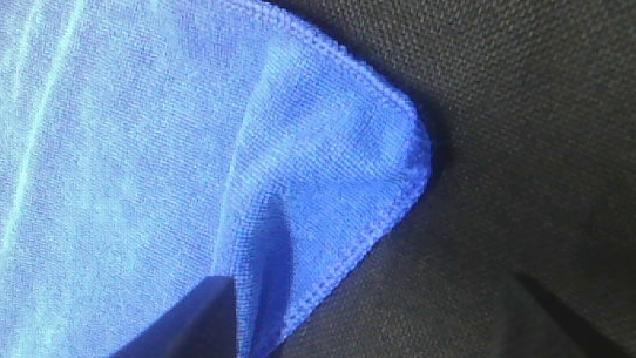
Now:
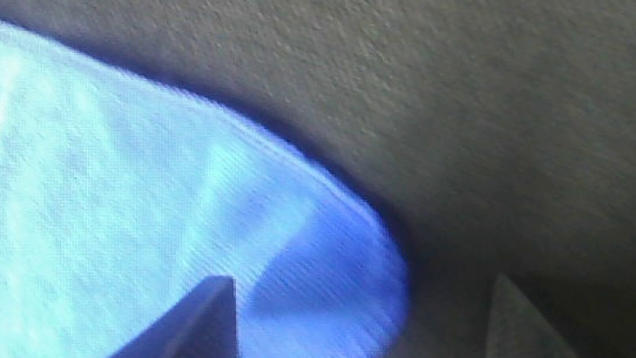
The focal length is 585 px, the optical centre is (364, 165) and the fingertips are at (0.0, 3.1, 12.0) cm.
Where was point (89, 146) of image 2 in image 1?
[157, 42]
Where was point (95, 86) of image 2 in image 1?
out of view
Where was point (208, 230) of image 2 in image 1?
[261, 114]
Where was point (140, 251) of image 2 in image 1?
[198, 135]
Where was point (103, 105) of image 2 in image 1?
[171, 5]
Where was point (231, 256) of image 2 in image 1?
[281, 136]
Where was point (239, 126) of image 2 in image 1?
[293, 24]
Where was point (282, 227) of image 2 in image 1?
[325, 111]
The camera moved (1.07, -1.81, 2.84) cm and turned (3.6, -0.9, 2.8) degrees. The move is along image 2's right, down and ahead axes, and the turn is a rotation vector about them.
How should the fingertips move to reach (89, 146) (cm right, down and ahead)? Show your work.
Match in image 1: (157, 42)
Lens distortion: small
With the camera's turn undone = (157, 42) rotated by (-3.6, 0.9, -2.8) degrees = (165, 90)
Disparity in x = 165 - 89 = 76 px
Pixels from centre = 165 - 364 = -199 px
Depth = (focal length · move right - pixels from centre · move ahead) / disparity = (585 · 1.07 - (-199) · 2.84) / 76 = (625.95 - (-565.16)) / 76 = 1191.11 / 76 = 15.7 cm
Right of the camera = (x - centre x) · depth / focal length = (89 - 364) · 15.7 / 585 = -7.4 cm
Down from the camera = (y - centre y) · depth / focal length = (146 - 165) · 15.7 / 585 = -0.5 cm
Offset = (right, down, depth) - fingertips = (-7.4, -0.5, 15.7) - (0.0, 3.1, 12.0) = (-7.4, -3.6, 3.7) cm
Is that point where the fingertips would close? no
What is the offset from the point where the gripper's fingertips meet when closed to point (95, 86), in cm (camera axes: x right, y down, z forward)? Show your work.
Match in image 1: out of view, so can't triangulate
Depth by eye ≈ 15.3 cm
Right of the camera ≈ -6.9 cm
Down from the camera ≈ -2.0 cm
Offset = (right, down, depth) - fingertips = (-6.9, -2.0, 15.3) - (0.0, 3.1, 12.0) = (-6.9, -5.1, 3.3) cm
Is that point where the fingertips would close? no
